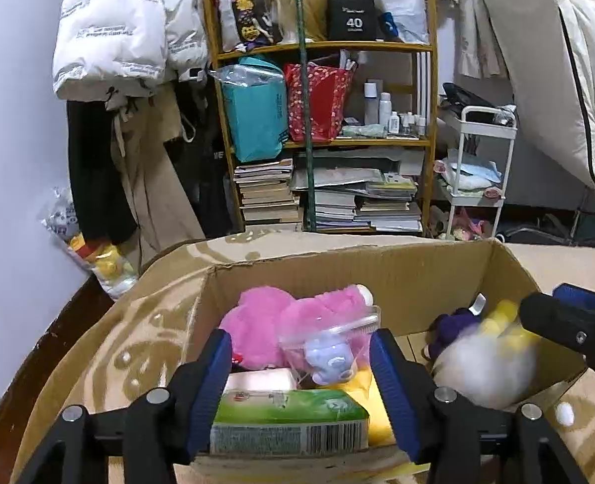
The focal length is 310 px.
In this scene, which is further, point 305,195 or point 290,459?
point 305,195

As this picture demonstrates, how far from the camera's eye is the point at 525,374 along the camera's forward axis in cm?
13.5

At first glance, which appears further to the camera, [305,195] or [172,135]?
[305,195]

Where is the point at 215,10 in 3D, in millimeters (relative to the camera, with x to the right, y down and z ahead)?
(-250, -711, 718)

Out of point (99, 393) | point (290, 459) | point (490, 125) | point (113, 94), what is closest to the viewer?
point (290, 459)

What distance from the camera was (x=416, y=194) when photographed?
1.082 m

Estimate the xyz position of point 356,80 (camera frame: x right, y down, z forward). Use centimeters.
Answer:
(20.1, -55.9, 94.7)

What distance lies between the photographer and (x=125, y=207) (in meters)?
0.860

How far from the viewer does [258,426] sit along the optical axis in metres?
0.119

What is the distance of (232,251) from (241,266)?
26.0cm

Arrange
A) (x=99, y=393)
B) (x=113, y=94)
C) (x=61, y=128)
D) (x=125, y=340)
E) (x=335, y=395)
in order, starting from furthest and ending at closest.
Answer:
1. (x=61, y=128)
2. (x=113, y=94)
3. (x=125, y=340)
4. (x=99, y=393)
5. (x=335, y=395)

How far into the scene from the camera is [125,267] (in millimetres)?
937

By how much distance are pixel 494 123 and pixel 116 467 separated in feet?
3.515

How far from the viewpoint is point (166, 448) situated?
52mm

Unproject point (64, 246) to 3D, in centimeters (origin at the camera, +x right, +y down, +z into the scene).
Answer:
(-76.8, 0.5, 80.3)

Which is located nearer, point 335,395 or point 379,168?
point 335,395

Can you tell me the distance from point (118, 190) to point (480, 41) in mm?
1353

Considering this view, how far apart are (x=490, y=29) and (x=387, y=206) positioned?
831 mm

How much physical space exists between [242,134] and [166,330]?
715mm

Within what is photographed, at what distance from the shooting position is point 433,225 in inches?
43.30

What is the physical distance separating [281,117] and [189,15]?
43.0cm

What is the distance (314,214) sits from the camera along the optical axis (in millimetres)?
979
